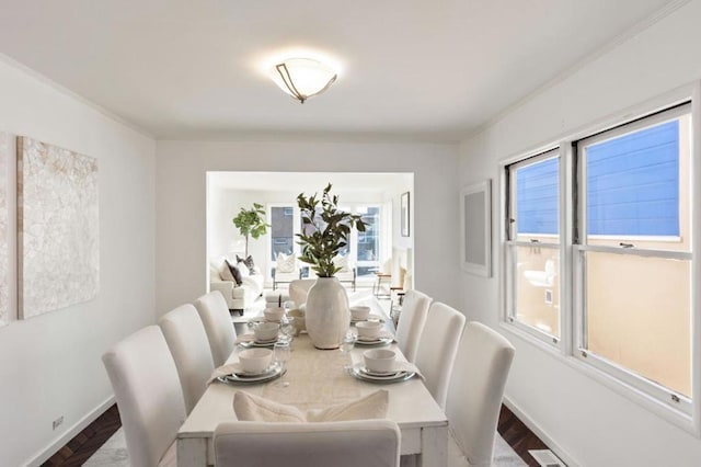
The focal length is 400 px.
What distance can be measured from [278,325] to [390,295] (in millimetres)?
5851

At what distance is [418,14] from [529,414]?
112 inches

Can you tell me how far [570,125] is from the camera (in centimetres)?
252

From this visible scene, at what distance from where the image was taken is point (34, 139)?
2488 mm

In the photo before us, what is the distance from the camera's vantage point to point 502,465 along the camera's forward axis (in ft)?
8.07

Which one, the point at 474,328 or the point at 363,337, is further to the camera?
the point at 363,337

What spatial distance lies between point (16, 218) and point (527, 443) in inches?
139

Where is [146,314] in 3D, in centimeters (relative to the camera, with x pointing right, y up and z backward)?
(-206, -81, -407)

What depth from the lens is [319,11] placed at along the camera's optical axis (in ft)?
5.95

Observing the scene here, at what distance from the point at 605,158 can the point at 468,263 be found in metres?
2.06

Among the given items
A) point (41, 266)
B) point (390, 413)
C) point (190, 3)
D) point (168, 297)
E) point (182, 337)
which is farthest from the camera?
point (168, 297)

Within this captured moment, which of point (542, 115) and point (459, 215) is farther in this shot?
point (459, 215)

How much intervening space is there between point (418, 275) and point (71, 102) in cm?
348

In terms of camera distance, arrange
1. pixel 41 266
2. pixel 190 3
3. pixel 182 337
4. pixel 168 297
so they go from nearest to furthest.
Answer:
pixel 190 3 < pixel 182 337 < pixel 41 266 < pixel 168 297

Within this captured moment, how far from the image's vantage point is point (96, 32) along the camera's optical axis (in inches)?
78.6

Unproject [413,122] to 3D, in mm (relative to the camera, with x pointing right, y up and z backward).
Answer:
(572, 1010, -3674)

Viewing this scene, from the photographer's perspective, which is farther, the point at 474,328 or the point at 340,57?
the point at 340,57

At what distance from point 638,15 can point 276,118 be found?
262 centimetres

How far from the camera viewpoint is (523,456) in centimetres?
259

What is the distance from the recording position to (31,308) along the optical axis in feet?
7.99

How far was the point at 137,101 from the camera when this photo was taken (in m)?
3.08

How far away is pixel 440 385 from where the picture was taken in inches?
81.4

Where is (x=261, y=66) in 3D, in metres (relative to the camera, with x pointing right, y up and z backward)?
(-0.54, 1.00, -2.43)
